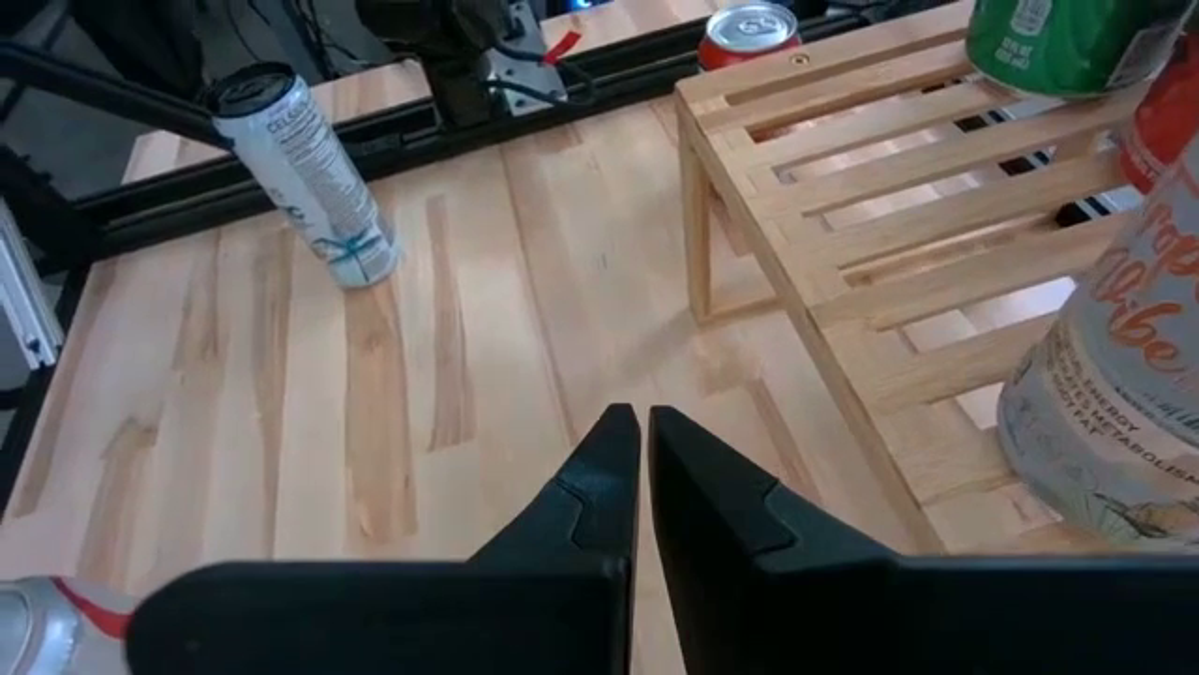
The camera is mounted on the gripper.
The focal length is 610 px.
So how long's the Arctic Vibe can seen at (x=276, y=128)? Round it. Tell me briefly. Approximately 16 cm.
How wide is the Arctic Vibe can seen at (x=276, y=128), for grasping purposes? Round it. Answer in a sentence. I'd estimate 5 cm.
distance the Diet Coke can seen at (x=752, y=30) and the silver can seen at (x=64, y=617)
Round it. Tell me briefly. 44 cm or so.
